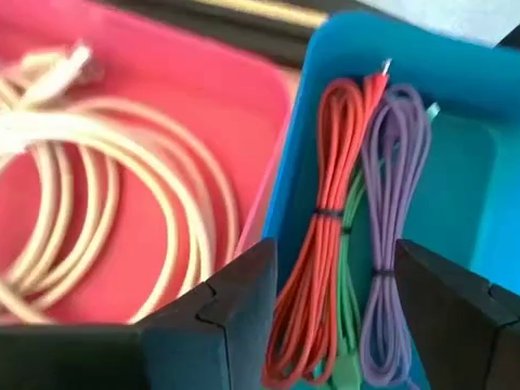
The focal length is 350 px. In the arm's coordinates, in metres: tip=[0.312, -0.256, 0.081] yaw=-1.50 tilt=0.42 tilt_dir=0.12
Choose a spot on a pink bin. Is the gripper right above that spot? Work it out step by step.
Pink bin: at (212, 86)
Spot straight below the gripper: (331, 239)
Offset right in the image ~ -0.065 m
Offset up in the image ~ 0.084 m
Image right, in the arm's axes = (cos(yaw), sin(yaw)) = (cos(-1.50), sin(-1.50)) = (0.071, -0.997)
Image up, in the arm's axes = (-sin(yaw), cos(yaw)) = (0.997, 0.071)
Move = offset right * image right + offset up * image up = -0.065 * (0.071, -0.997) + 0.084 * (0.997, 0.071) = (0.079, 0.071) m
Target = tip + move = (0.312, -0.256) + (0.079, 0.071) = (0.391, -0.185) m
Distance to move = sqrt(0.079**2 + 0.071**2) = 0.106 m
Lined up (within 0.02 m)? 0.106 >= 0.02, so no
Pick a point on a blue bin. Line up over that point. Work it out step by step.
Blue bin: at (501, 211)
Spot straight below the gripper: (331, 239)
Offset right in the image ~ 0.095 m
Offset up in the image ~ 0.014 m
Image right, in the arm's axes = (cos(yaw), sin(yaw)) = (cos(-1.50), sin(-1.50)) = (0.071, -0.997)
Image up, in the arm's axes = (-sin(yaw), cos(yaw)) = (0.997, 0.071)
Move = offset right * image right + offset up * image up = 0.095 * (0.071, -0.997) + 0.014 * (0.997, 0.071) = (0.021, -0.094) m
Target = tip + move = (0.312, -0.256) + (0.021, -0.094) = (0.333, -0.350) m
Distance to move = sqrt(0.021**2 + (-0.094)**2) = 0.096 m
Lined up before moving (within 0.02 m)? 0.096 >= 0.02, so no
